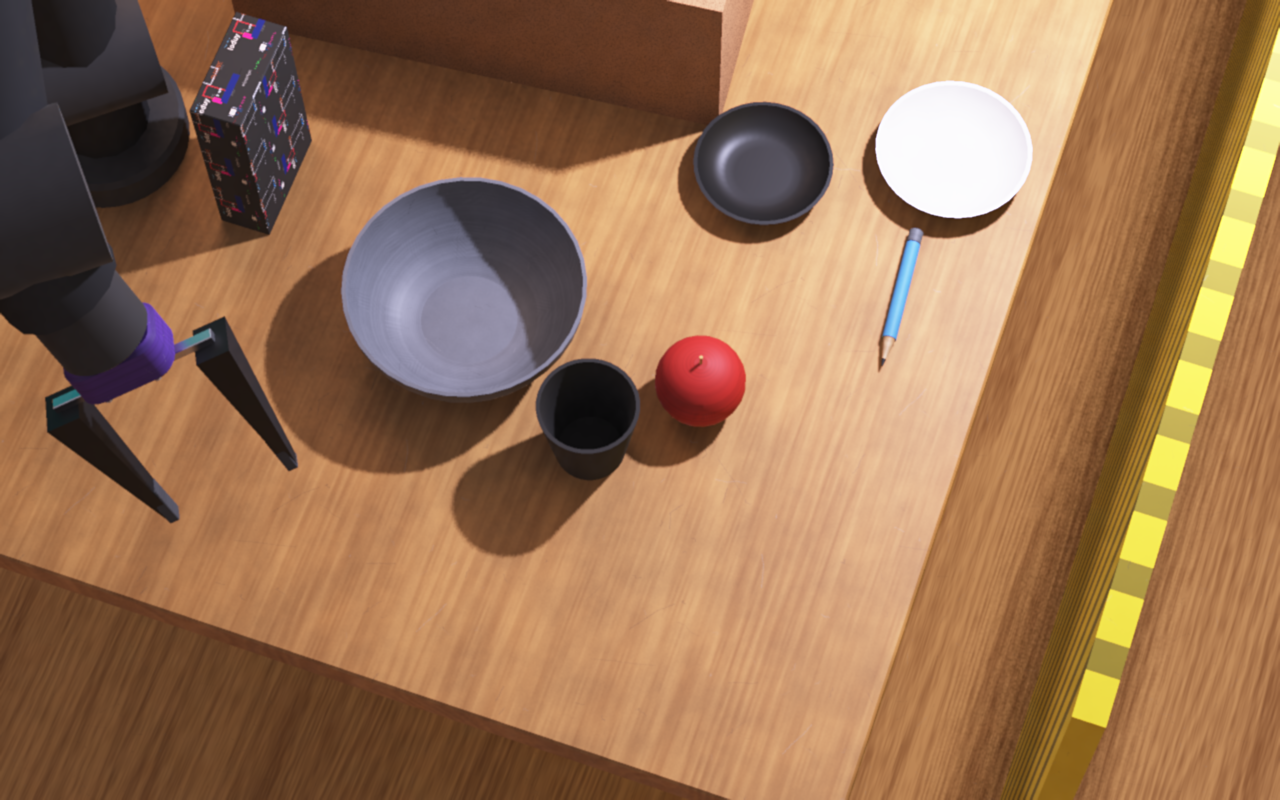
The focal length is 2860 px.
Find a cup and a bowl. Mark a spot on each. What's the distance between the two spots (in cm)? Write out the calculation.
Cup: at (588, 416), depth ~ 216.1 cm
Bowl: at (464, 289), depth ~ 220.7 cm
Offset across the image ~ 13.7 cm
Depth offset = 220.7 - 216.1 = 4.6 cm
Straight-line distance = sqrt(offset across the image**2 + depth offset**2) = sqrt(13.7**2 + 4.6**2) = 14.5 cm
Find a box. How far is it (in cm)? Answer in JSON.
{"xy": [251, 123], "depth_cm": 210.0}
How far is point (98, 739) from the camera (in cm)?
303.9
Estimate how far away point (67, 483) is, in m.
2.146
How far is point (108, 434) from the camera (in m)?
1.805
